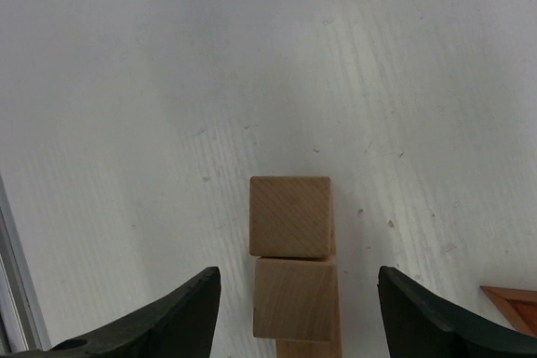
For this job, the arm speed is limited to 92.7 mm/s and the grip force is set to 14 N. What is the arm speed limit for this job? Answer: 92.7 mm/s
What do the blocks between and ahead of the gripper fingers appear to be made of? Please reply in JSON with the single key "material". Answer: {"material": "wood"}
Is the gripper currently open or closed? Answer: It is open.
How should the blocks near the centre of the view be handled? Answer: Approach them slowly and grip one gently by opposite sides, so as not to knock the others.
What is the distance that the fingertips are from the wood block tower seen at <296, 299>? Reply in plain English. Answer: The wood block tower seen at <296, 299> is 0.6 inches away.
